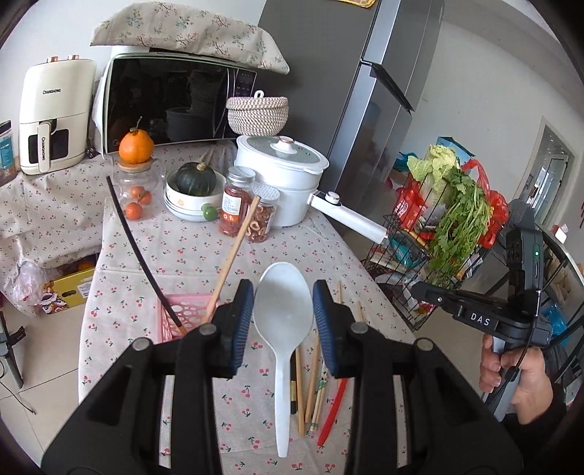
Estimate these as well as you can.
Measured from the camera, the black chopstick located at (138, 252) sits behind the white spoon located at (283, 318) by 7 centimetres.
The photo places point (259, 411) at a depth of 22 centimetres.
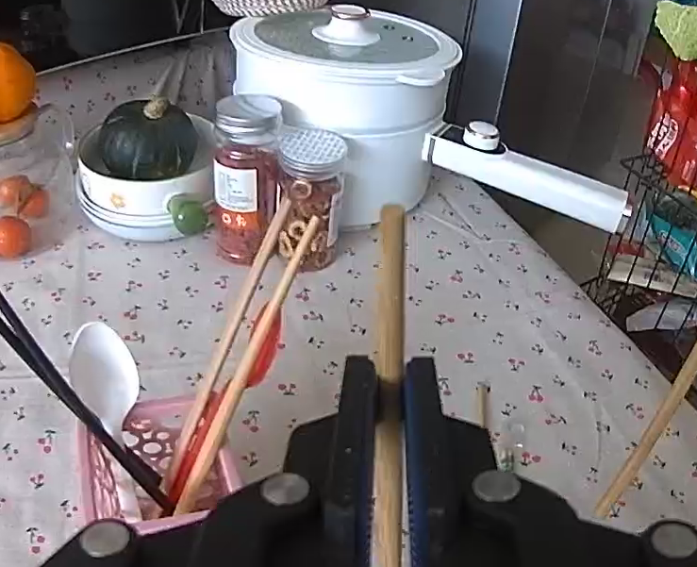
The photo places point (456, 185) at a depth of 68 centimetres.
